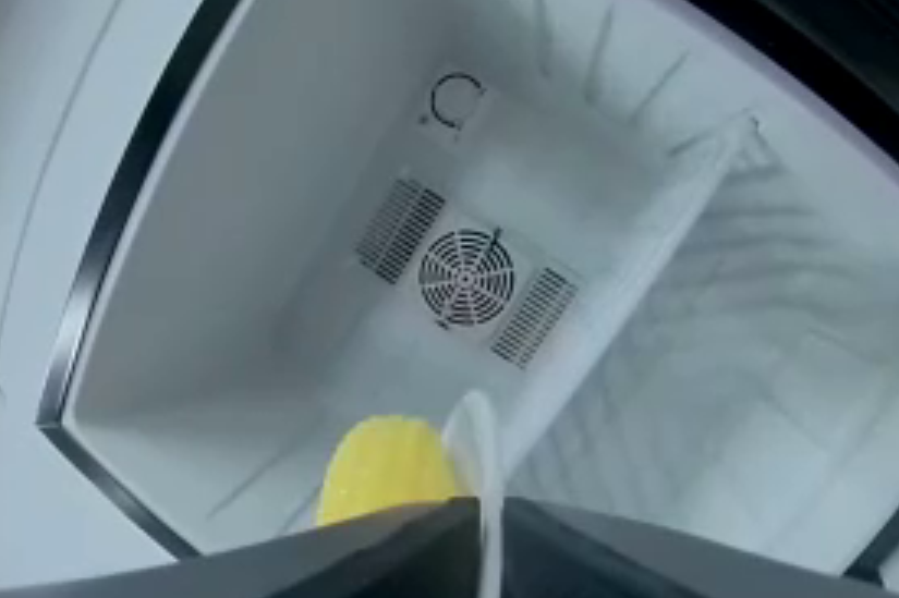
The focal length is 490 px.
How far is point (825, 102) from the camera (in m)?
0.18
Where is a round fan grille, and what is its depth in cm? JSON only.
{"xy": [472, 272], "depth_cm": 40.9}
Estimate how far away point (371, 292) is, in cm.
42.4
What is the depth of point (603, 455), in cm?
41.2
